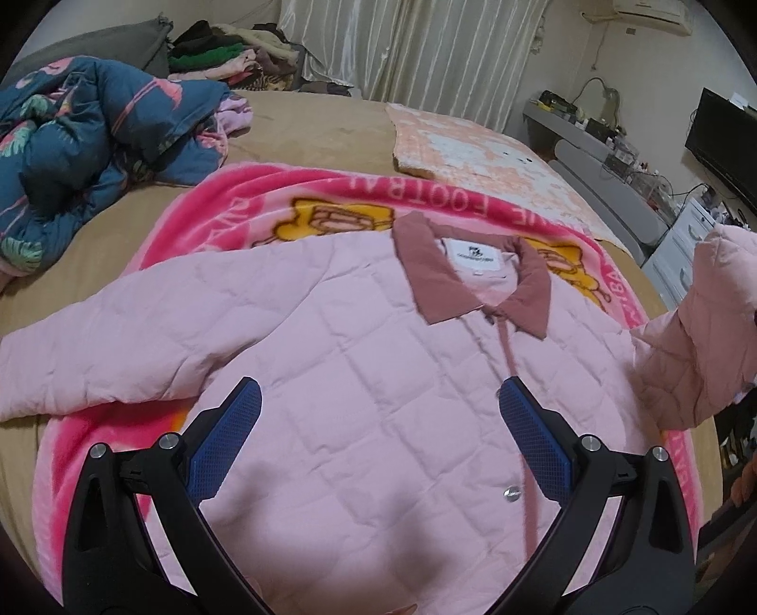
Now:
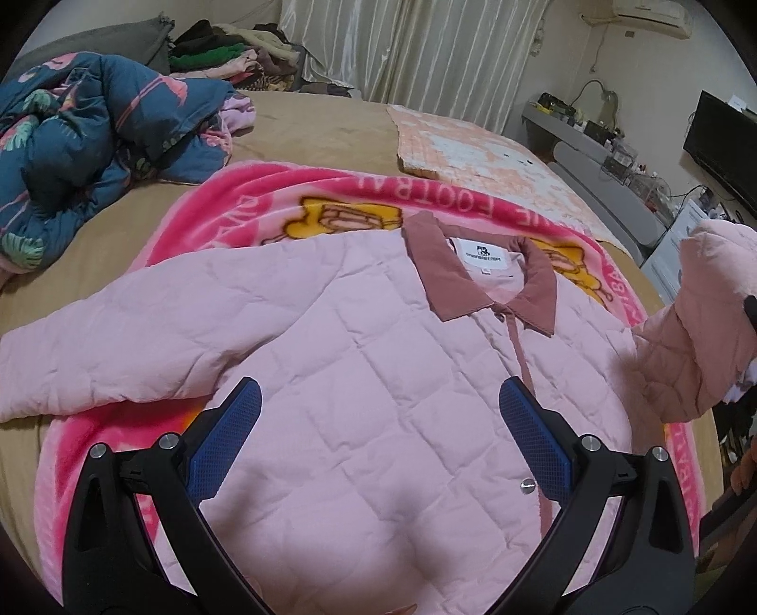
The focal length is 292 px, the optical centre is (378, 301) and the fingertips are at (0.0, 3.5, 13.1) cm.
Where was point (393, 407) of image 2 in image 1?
[375, 411]
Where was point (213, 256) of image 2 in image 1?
[204, 259]
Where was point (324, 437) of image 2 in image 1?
[303, 440]
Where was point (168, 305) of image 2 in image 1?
[162, 308]
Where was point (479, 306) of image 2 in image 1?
[468, 309]
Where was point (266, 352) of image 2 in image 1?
[249, 355]
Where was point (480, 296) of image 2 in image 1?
[470, 299]
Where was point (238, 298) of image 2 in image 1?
[227, 301]
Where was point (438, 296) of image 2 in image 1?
[426, 298]
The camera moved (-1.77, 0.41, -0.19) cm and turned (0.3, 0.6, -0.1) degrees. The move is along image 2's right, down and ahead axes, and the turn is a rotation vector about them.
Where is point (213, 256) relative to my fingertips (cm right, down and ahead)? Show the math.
In image 1: (204, 259)
Lens distortion: too large to triangulate
Depth by eye ≈ 28.0 cm
Right of the camera ≈ -18.0 cm
Down from the camera ≈ -4.9 cm
Offset = (right, down, depth) - fingertips = (-18.0, -4.9, 28.0) - (0.0, 3.5, 13.1) = (-18.0, -8.4, 14.9) cm
Between the fingers? no
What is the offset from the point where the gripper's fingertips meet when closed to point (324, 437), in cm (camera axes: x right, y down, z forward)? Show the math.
In image 1: (303, 440)
Lens distortion: too large to triangulate
Depth by eye ≈ 20.0 cm
Right of the camera ≈ -4.1 cm
Down from the camera ≈ 10.3 cm
Offset = (right, down, depth) - fingertips = (-4.1, 10.3, 20.0) - (0.0, 3.5, 13.1) = (-4.1, 6.8, 6.9) cm
Between the fingers? no
